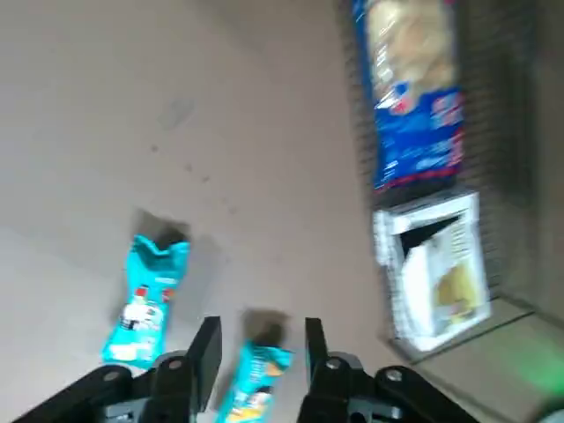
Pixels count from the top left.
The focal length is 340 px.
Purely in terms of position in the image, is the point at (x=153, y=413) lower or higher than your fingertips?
Lower
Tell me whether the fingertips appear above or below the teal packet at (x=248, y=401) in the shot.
Above
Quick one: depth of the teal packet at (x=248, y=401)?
35.5 cm
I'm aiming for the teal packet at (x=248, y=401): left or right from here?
Left
